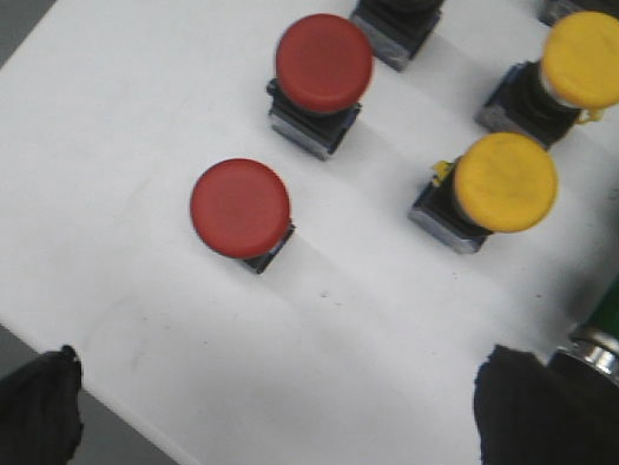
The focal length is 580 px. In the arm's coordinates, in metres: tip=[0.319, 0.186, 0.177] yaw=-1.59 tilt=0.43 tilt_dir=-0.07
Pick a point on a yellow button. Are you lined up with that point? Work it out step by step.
Yellow button: at (507, 177)
Going straight down, the gripper lands at: (265, 351)
Error right in the image ≈ 0.088 m
Error up in the image ≈ 0.075 m
Image right, in the arm's axes = (cos(yaw), sin(yaw)) = (cos(-1.59), sin(-1.59)) = (-0.019, -1.000)
Image up, in the arm's axes = (-sin(yaw), cos(yaw)) = (1.000, -0.019)
Move = error right · image right + error up · image up = 0.088 · (-0.019, -1.000) + 0.075 · (1.000, -0.019) = (0.073, -0.089) m
Goal = tip + move = (0.319, 0.186) + (0.073, -0.089) = (0.392, 0.097) m
Distance to move = √(0.073² + (-0.089)²) = 0.115 m
Lined up (within 0.02 m)? 0.115 ≥ 0.02, so no
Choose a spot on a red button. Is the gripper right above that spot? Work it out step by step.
Red button: at (323, 58)
Going straight down, the gripper lands at: (265, 351)
Error right in the image ≈ 0.016 m
Error up in the image ≈ 0.117 m
Image right, in the arm's axes = (cos(yaw), sin(yaw)) = (cos(-1.59), sin(-1.59)) = (-0.019, -1.000)
Image up, in the arm's axes = (-sin(yaw), cos(yaw)) = (1.000, -0.019)
Move = error right · image right + error up · image up = 0.016 · (-0.019, -1.000) + 0.117 · (1.000, -0.019) = (0.117, -0.018) m
Goal = tip + move = (0.319, 0.186) + (0.117, -0.018) = (0.436, 0.168) m
Distance to move = √(0.117² + (-0.018)²) = 0.118 m
Lined up (within 0.02 m)? 0.118 ≥ 0.02, so no
